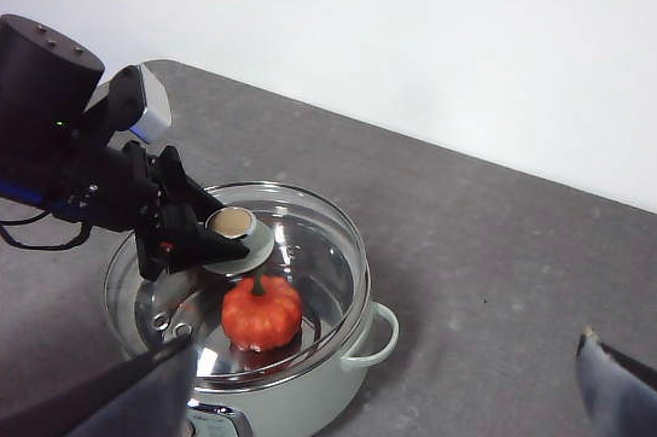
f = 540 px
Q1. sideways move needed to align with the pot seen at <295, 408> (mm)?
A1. Left 82 mm

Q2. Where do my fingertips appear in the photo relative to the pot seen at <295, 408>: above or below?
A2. Above

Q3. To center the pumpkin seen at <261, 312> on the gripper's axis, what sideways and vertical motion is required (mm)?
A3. Left 125 mm, down 186 mm

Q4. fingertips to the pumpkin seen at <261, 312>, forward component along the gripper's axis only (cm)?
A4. 36.2 cm

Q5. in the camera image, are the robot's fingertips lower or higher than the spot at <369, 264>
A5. Lower

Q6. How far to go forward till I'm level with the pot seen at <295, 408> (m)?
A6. 0.281 m

